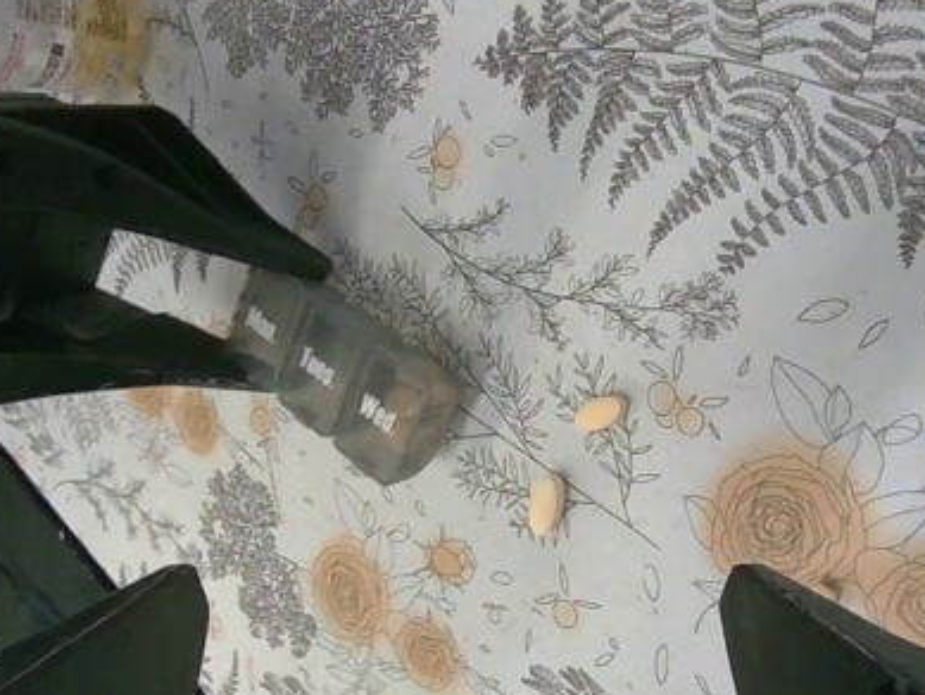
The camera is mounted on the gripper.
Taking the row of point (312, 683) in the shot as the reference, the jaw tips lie above it.
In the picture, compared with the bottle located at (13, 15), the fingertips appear lower.
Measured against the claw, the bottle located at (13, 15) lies left.
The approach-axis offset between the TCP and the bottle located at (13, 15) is 26.1 cm.
